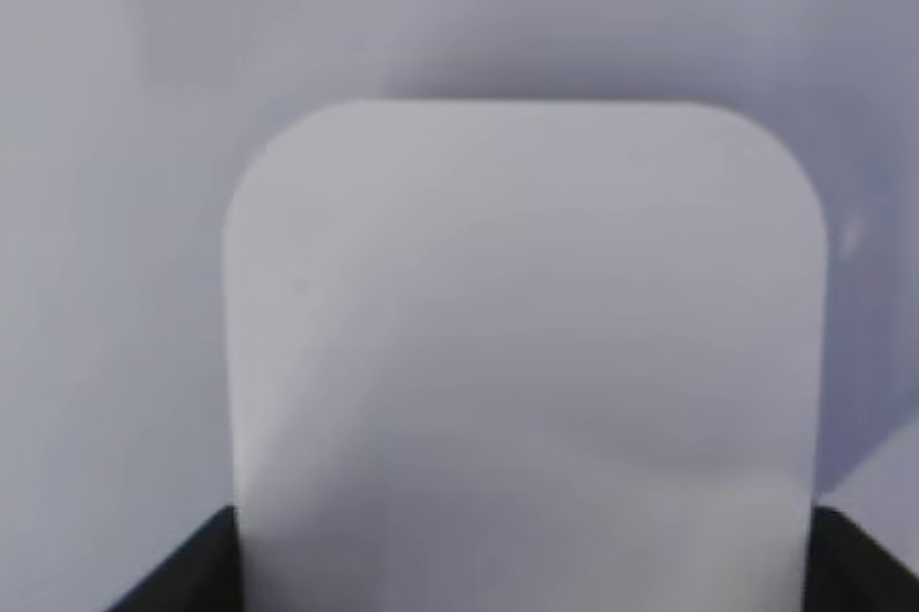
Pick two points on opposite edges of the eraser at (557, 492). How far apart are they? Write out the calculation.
Actual span ~ 6.3 cm
Endpoints: (234, 492), (811, 492)
Span in the image = 811 - 234 = 577 px
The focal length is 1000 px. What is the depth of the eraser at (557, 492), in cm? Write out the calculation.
Distance from the camera = focal length * actual span / span in the image = 1000 * 6.3 / 577 = 10.9 cm
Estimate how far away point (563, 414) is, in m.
0.108
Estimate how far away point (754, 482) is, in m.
0.110
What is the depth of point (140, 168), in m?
0.123
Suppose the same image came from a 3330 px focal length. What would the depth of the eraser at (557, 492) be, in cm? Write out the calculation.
Distance from the camera = focal length * actual span / span in the image = 3330 * 6.3 / 577 = 36.4 cm
